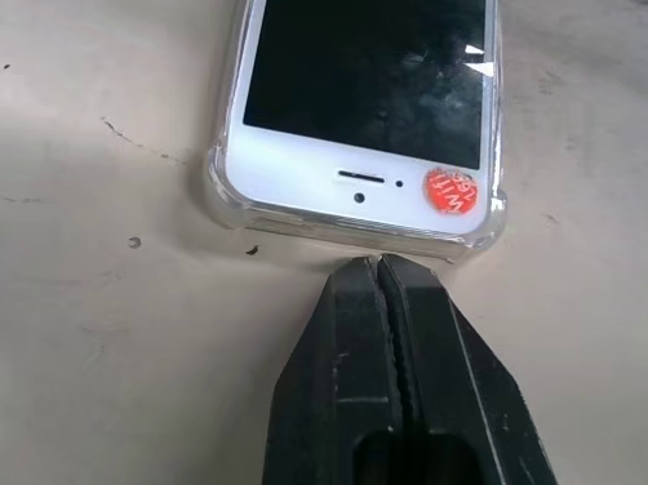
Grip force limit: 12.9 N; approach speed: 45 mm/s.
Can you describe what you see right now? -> A white smartphone in a clear case, with a round red-orange sticker on its front, lies on a scuffed pale surface just ahead of your black gripper jaws.
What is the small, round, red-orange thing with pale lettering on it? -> A sticker
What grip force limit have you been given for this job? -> 12.9 N
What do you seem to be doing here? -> Reaching toward a smartphone
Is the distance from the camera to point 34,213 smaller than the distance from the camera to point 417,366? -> No.
